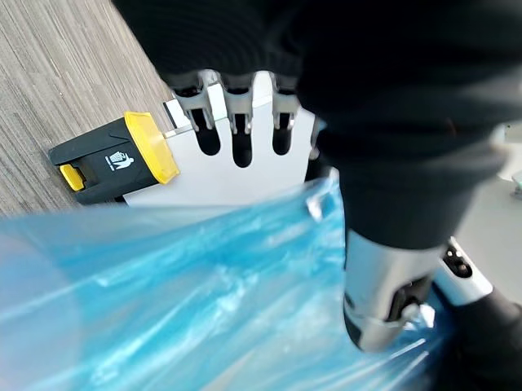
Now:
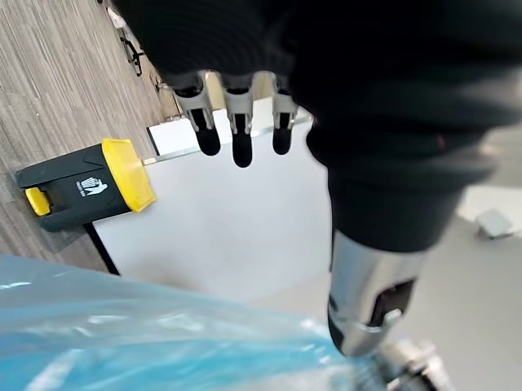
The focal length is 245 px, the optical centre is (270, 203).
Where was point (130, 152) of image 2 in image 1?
[152, 125]
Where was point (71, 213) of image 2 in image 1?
[103, 187]
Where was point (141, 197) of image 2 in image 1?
[166, 170]
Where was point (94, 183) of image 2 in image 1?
[121, 157]
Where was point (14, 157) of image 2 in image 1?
[45, 136]
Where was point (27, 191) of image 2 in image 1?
[61, 167]
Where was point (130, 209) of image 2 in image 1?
[157, 181]
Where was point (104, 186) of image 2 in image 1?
[131, 159]
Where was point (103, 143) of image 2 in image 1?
[125, 117]
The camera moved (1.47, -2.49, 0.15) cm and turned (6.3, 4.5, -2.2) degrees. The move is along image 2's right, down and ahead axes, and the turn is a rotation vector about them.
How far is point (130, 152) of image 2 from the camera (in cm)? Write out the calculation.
In image 1: (152, 125)
Lens distortion: small
With the camera's turn undone = (152, 125) rotated by (-6.3, -4.5, 2.2) degrees = (134, 146)
Disparity in y = 146 - 152 = -6 px, too small to triangulate
Estimated depth: about 114.3 cm
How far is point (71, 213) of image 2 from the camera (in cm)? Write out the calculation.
In image 1: (103, 187)
Lens distortion: small
With the camera's turn undone = (103, 187) rotated by (-6.3, -4.5, 2.2) degrees = (74, 207)
Disparity in y = 207 - 213 = -6 px, too small to triangulate
Estimated depth: about 97.8 cm
